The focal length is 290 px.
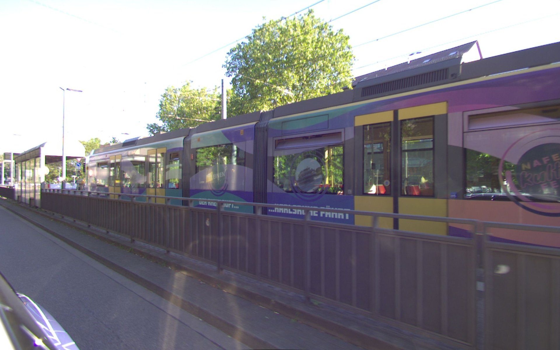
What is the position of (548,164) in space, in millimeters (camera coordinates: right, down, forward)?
(3398, -114, 3628)

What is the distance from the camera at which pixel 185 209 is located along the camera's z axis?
30.5 feet

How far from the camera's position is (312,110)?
6210 mm

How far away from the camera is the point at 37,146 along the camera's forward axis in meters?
13.7

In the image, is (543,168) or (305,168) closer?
(543,168)

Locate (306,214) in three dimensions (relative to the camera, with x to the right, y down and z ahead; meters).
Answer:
(0.64, 0.83, 6.08)

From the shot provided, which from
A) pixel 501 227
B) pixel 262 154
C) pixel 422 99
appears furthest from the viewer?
pixel 262 154

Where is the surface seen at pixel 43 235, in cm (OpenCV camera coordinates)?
(-620, 161, 777)

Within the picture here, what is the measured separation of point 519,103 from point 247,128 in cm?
540

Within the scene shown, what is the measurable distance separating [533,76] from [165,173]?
9.74 meters

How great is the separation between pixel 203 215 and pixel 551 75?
7.86 m

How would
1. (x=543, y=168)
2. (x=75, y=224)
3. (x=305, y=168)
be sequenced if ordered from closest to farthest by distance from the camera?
(x=543, y=168)
(x=305, y=168)
(x=75, y=224)

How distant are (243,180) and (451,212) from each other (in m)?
4.65

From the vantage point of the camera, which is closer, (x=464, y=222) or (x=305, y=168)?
(x=464, y=222)

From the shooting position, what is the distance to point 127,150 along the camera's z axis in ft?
41.5

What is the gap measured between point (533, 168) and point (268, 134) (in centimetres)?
476

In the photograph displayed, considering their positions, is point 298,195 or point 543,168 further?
point 298,195

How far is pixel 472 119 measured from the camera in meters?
4.25

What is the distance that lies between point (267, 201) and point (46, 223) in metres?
7.57

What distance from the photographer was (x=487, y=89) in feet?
13.3

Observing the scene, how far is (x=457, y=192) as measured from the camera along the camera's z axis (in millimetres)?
4188

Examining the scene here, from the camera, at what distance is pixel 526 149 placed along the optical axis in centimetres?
378

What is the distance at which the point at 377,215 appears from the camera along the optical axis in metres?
5.02
